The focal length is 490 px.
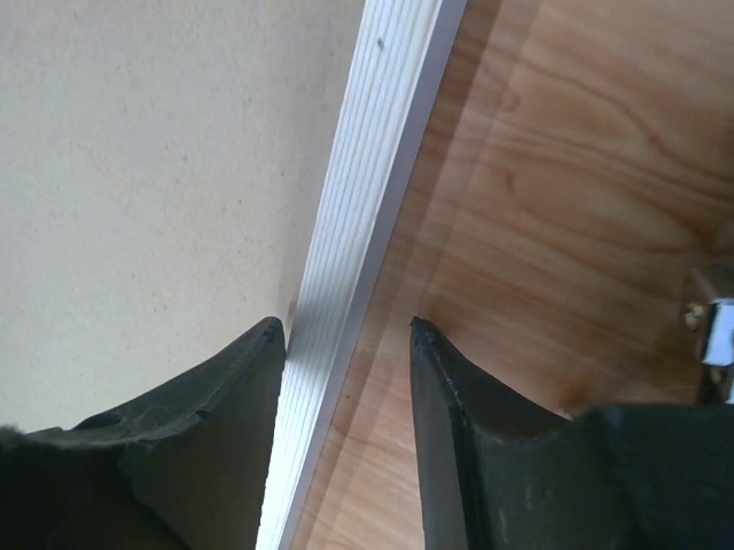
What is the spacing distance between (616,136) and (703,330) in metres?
0.05

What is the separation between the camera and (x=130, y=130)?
5.88 inches

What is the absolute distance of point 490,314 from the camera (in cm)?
14.1

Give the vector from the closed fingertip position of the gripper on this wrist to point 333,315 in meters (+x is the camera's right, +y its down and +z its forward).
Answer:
(-0.003, -0.005, 0.002)

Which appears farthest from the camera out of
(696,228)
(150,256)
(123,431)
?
(150,256)

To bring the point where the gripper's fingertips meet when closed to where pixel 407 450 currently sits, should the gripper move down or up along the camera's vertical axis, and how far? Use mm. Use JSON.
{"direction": "down", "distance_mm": 46}

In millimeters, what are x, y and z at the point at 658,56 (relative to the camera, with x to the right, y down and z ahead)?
(60, -45, 101)

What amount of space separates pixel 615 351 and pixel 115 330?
0.18 meters

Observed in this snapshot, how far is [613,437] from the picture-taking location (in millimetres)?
33

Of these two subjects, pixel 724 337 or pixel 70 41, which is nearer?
pixel 724 337

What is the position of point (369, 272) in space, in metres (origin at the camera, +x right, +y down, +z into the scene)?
(0.001, -0.001, 0.145)

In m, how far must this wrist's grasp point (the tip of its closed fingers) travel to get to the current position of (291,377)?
0.03

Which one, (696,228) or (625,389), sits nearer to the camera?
(696,228)

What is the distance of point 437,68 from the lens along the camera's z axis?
0.380ft

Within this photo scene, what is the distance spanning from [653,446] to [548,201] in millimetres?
98

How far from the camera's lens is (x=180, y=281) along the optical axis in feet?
0.57

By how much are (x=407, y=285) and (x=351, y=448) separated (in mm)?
76

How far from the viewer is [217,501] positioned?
0.260 feet

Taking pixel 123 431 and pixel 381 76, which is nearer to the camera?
pixel 123 431

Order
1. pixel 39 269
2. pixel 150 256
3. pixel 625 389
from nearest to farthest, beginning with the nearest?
1. pixel 625 389
2. pixel 150 256
3. pixel 39 269

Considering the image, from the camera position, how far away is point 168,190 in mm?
155

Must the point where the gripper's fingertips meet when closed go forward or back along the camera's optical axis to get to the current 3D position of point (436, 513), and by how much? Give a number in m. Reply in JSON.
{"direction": "back", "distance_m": 0.063}

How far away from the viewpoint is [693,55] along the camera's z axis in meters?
0.10

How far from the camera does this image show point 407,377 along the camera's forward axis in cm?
16.1

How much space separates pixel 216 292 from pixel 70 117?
73 mm

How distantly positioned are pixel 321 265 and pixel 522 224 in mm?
57

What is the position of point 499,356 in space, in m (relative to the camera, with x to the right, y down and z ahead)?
(0.039, 0.024, 0.146)
